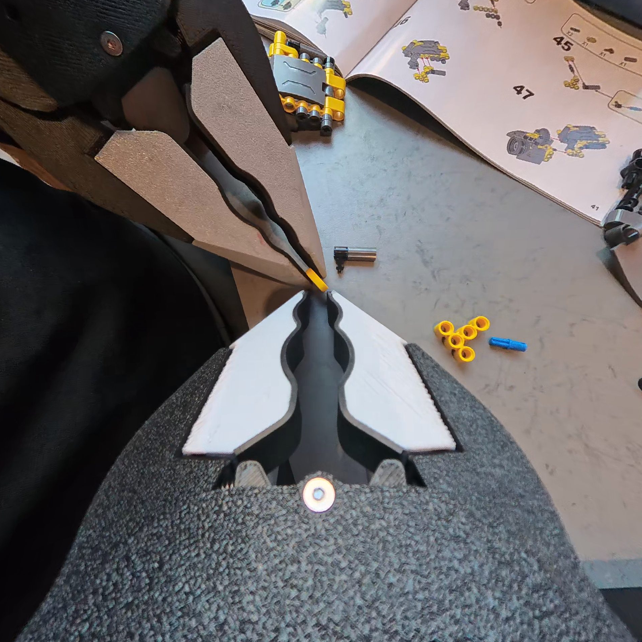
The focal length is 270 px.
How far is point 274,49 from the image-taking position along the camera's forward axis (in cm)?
16.6

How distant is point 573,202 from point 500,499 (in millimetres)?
180

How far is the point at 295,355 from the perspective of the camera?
0.343ft

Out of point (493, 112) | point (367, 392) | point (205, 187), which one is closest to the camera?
point (367, 392)

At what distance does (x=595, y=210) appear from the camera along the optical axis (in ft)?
0.501

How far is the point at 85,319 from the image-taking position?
0.150 metres

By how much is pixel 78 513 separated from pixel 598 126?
0.359 m

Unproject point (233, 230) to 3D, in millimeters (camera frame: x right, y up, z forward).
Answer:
(-39, 40, 121)

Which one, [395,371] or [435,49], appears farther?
[435,49]

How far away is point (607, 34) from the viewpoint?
0.173 metres

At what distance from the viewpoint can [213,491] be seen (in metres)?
0.052

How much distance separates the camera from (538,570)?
0.043 metres

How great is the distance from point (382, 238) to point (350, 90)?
0.111 metres

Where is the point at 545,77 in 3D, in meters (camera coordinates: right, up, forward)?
(0.140, 0.152, 0.169)

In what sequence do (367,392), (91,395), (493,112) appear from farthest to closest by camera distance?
(493,112) → (91,395) → (367,392)

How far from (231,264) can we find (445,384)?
0.134 m

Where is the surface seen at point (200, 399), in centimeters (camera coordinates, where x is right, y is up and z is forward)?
(-3.4, -2.2, 7.6)

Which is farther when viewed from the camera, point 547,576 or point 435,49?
point 435,49

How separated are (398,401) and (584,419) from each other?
4.93 inches

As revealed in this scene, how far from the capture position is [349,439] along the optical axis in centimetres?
7.4

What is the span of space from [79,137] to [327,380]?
140mm

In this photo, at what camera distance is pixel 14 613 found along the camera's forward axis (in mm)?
125

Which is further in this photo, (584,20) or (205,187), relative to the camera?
(584,20)
